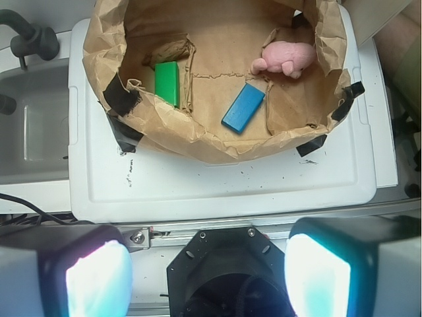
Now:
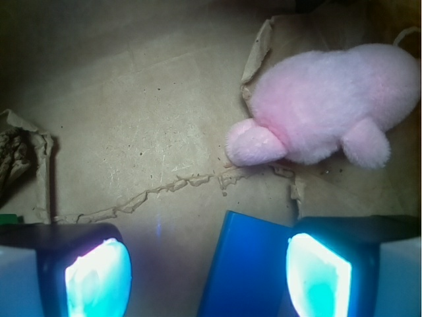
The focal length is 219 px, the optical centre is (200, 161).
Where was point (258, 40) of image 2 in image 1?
[271, 34]
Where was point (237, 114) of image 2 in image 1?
[258, 58]
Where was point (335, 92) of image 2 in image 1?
[282, 51]
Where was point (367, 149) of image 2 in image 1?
[287, 68]
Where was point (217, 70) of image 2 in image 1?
[256, 41]
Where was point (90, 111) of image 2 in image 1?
[209, 43]
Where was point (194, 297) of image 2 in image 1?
[226, 109]
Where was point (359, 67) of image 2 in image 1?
[292, 47]
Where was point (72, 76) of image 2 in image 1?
[205, 29]
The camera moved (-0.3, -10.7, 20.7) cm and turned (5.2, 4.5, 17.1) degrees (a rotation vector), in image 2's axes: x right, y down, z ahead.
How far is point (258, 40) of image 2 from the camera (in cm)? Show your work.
Match in image 1: (271, 34)
Lens distortion: too large to triangulate
Depth ≈ 9.0 cm
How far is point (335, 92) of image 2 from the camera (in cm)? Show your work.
Match in image 1: (282, 51)
Lens distortion: too large to triangulate
Depth ≈ 6.5 cm
